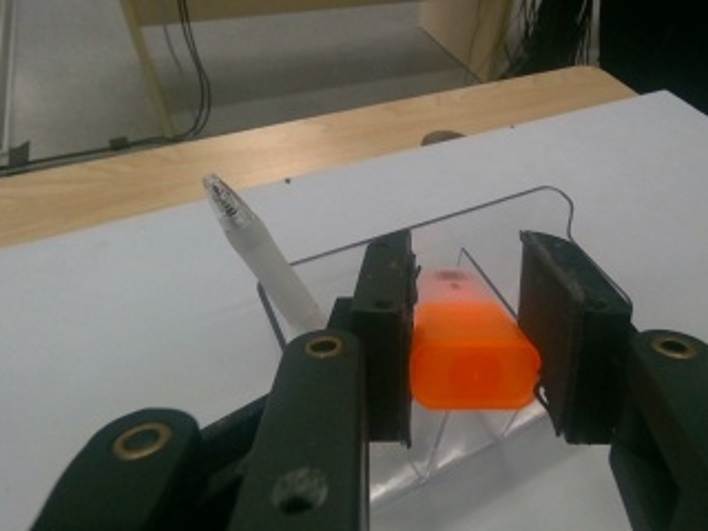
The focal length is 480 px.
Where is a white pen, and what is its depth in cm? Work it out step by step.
Pixel: (244, 226)
Opposite edges: (245, 265), (275, 245)
Size in the image = sqrt((275 - 245)**2 + (265 - 245)**2) = 36 px
Physical size ~ 1.1 cm
Distance = focal length * physical size / size in the image = 480 * 1.1 / 36 = 14.7 cm
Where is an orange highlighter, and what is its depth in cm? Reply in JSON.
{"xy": [474, 357], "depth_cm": 8.1}
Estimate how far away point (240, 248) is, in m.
0.144
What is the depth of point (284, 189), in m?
0.341
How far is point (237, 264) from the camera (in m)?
0.292
